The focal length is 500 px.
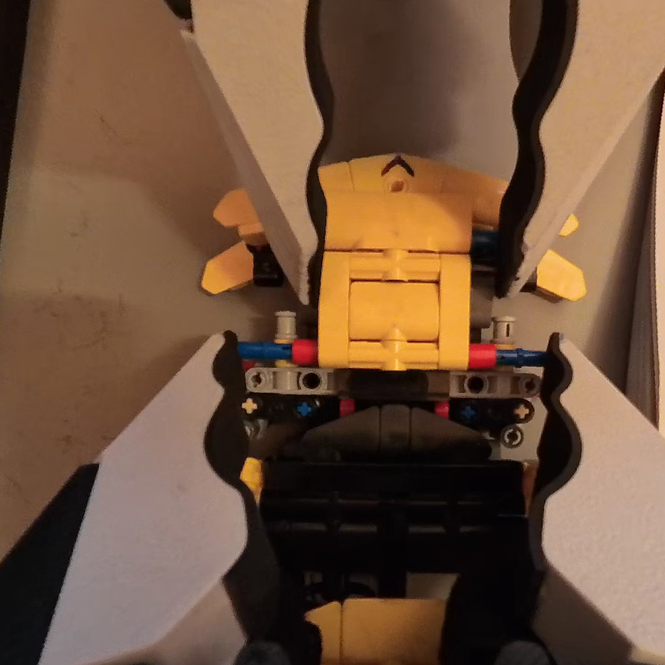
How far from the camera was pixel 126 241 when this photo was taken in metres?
0.18

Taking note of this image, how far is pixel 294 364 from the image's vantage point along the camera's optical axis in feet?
0.49

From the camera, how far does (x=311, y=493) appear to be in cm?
13.5

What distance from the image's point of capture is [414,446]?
0.436 feet

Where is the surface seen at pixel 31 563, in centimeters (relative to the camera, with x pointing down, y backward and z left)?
(3.4, -7.5, 4.1)

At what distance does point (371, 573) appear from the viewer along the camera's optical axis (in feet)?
0.43

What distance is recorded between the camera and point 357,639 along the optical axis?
10.8cm

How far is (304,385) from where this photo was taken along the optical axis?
148 mm

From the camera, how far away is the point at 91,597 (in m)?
0.07

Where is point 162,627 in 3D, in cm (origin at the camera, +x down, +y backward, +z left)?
(3.7, -6.2, 2.0)

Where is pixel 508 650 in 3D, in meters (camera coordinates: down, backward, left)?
(0.038, -0.053, -0.021)

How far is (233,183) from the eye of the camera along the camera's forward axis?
0.18m
